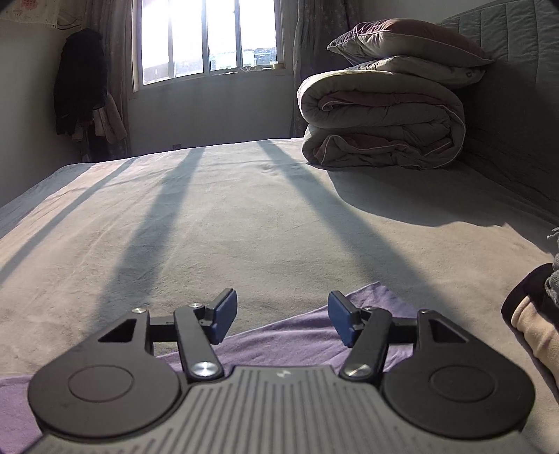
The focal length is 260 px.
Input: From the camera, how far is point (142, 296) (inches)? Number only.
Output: 10.0
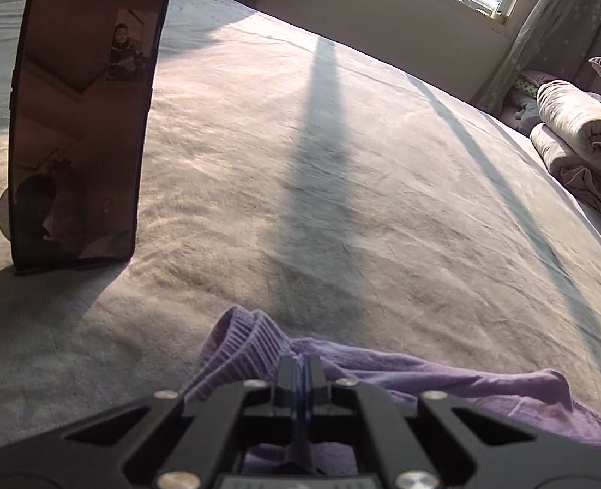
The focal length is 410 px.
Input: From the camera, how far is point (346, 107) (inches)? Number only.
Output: 25.7
